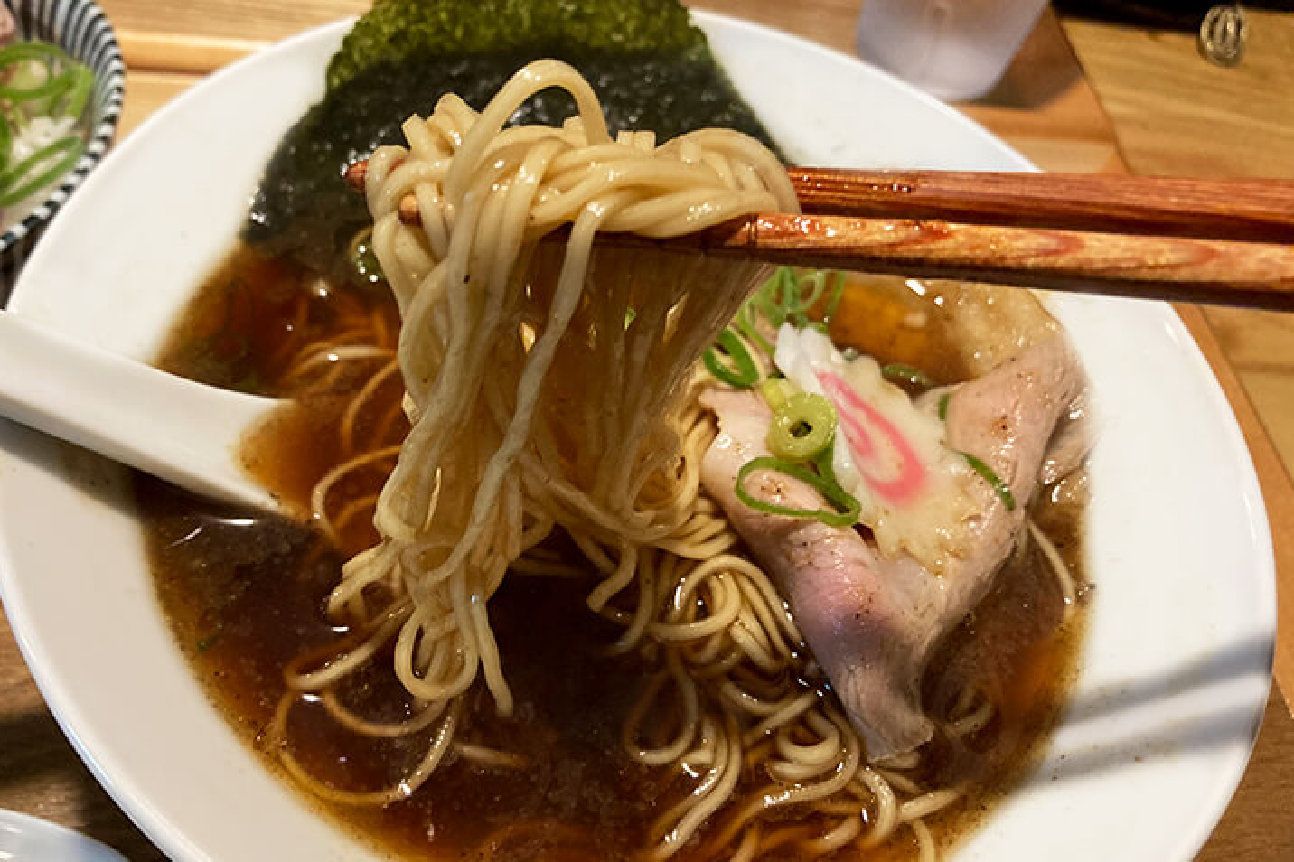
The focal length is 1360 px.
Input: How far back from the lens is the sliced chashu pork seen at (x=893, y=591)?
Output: Approximately 25.2 cm.
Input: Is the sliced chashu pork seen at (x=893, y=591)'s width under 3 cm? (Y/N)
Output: N.
